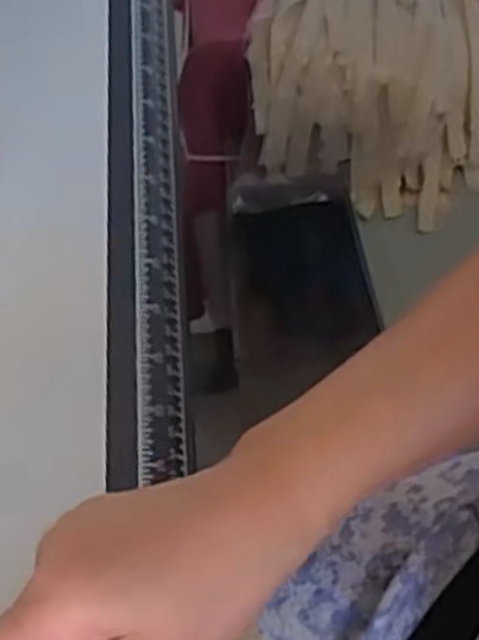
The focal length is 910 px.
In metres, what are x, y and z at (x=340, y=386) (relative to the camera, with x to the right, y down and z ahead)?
(0.038, 0.025, 0.345)

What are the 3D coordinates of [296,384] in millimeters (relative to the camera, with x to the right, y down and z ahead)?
(73, 82, 1173)

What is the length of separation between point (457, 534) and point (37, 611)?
0.275m

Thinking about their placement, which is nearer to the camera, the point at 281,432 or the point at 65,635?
the point at 65,635

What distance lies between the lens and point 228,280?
1.116 metres

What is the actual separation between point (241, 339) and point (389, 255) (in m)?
0.423

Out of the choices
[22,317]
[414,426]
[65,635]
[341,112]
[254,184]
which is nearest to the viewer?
[65,635]

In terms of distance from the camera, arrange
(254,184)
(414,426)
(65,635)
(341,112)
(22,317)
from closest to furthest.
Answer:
(65,635)
(414,426)
(22,317)
(341,112)
(254,184)

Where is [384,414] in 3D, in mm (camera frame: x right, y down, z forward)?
(53, 34, 328)

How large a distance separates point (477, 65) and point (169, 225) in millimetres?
406

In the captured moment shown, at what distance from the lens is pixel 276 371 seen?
1167 millimetres

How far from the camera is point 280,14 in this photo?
0.729 meters

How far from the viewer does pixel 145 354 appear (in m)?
0.409

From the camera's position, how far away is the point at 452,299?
1.202 ft

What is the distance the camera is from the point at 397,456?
325 millimetres

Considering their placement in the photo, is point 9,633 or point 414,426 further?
point 414,426

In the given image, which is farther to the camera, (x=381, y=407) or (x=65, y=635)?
(x=381, y=407)

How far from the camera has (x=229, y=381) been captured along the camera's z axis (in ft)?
3.866

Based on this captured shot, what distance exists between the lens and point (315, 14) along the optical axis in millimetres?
724

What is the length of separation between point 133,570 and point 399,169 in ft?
1.791

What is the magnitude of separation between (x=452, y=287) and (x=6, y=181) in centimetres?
23.2

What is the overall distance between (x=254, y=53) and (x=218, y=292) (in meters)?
0.434

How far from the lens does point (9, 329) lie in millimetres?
425
